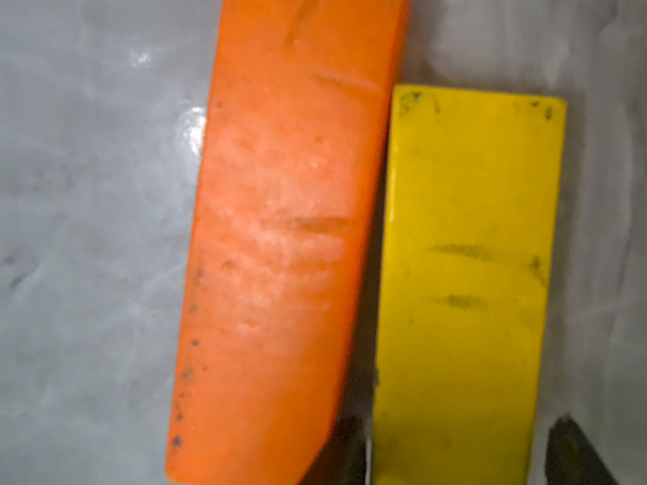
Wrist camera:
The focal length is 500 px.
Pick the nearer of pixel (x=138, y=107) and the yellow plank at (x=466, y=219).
the yellow plank at (x=466, y=219)
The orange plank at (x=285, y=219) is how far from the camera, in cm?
8.8 cm
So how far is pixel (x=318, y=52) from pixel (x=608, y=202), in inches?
2.4 in
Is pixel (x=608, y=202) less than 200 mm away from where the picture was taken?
yes
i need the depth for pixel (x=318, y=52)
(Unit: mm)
80 mm
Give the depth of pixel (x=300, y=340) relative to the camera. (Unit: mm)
94 mm
